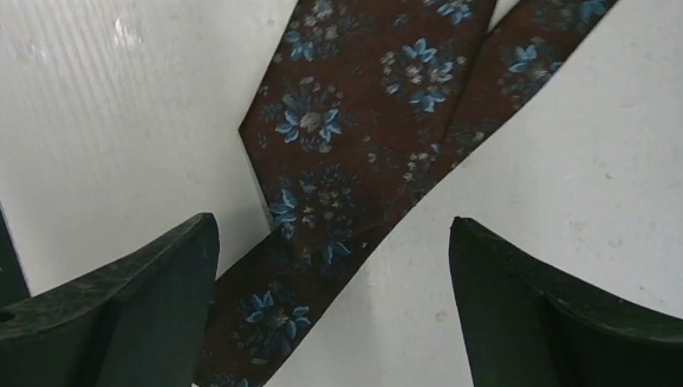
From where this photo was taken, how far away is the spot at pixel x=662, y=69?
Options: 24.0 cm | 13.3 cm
24.0 cm
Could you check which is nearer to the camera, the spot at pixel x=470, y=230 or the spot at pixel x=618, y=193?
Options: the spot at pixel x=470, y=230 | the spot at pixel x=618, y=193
the spot at pixel x=470, y=230
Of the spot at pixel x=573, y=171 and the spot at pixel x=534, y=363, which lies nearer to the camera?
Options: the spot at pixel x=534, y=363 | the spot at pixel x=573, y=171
the spot at pixel x=534, y=363
